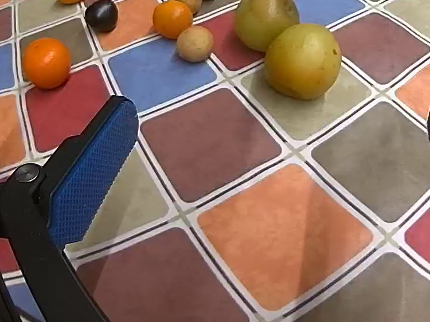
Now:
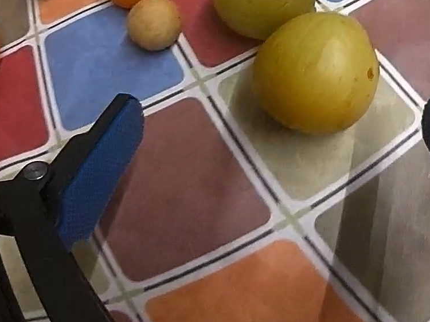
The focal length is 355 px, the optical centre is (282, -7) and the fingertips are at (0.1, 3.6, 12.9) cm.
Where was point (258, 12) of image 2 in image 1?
[265, 29]
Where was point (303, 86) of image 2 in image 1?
[295, 58]
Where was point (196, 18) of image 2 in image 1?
[222, 42]
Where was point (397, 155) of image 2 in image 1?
[361, 113]
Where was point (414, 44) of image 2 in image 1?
[368, 52]
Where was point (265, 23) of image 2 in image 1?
[269, 36]
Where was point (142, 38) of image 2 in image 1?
[188, 52]
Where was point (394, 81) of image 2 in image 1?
[355, 72]
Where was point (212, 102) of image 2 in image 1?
[237, 89]
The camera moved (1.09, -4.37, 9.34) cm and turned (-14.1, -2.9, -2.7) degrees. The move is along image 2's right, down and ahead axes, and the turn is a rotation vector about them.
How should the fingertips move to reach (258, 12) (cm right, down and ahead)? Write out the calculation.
Match in image 1: (265, 29)
Lens distortion: small
Corrected for the turn = (265, 29) rotated by (14.1, 2.9, 2.7) degrees = (283, -59)
Parallax in y = -59 − 12 = -71 px
Pixels from centre = -59 − (-7) = -52 px
Depth = (focal length × move down − pixels from centre × move ahead) ÷ parallax = (355 × (-4.37) − (-52) × 9.34) ÷ (-71) = (-1551.35 − (-485.68)) ÷ (-71) = -1065.67 ÷ (-71) = 15.0 cm
Right of the camera = (x − centre x) × depth ÷ focal length = (258 − 282) × 15.0 ÷ 355 = -1.0 cm
Down from the camera = (y − centre y) × depth ÷ focal length = (12 − (-7)) × 15.0 ÷ 355 = 0.8 cm
Offset = (right, down, depth) − fingertips = (-1.0, 0.8, 15.0) − (0.1, 3.6, 12.9) = (-1.1, -2.8, 2.1) cm
Would the fingertips close on that exact spot? no
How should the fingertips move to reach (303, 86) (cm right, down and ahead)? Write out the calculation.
Match in image 1: (295, 58)
Lens distortion: small
Corrected for the turn = (295, 58) rotated by (14.1, 2.9, 2.7) degrees = (312, -29)
Parallax in y = -29 − 86 = -115 px
Pixels from centre = -29 − (-7) = -22 px
Depth = (focal length × move down − pixels from centre × move ahead) ÷ parallax = (355 × (-4.37) − (-22) × 9.34) ÷ (-115) = (-1551.35 − (-205.48)) ÷ (-115) = -1345.87 ÷ (-115) = 11.7 cm
Right of the camera = (x − centre x) × depth ÷ focal length = (303 − 282) × 11.7 ÷ 355 = 0.7 cm
Down from the camera = (y − centre y) × depth ÷ focal length = (86 − (-7)) × 11.7 ÷ 355 = 3.1 cm
Offset = (right, down, depth) − fingertips = (0.7, 3.1, 11.7) − (0.1, 3.6, 12.9) = (0.6, -0.5, -1.2) cm
Would the fingertips close on that exact spot? yes
